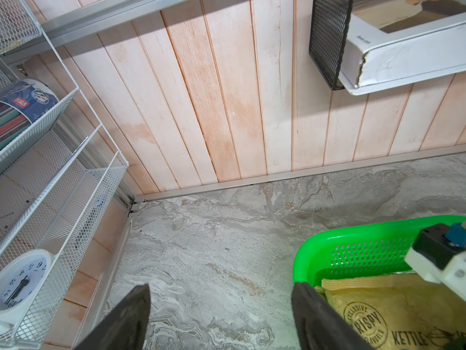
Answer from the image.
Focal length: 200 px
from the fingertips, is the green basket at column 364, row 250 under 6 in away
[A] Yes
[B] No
B
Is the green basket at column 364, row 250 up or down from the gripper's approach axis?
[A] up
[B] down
B
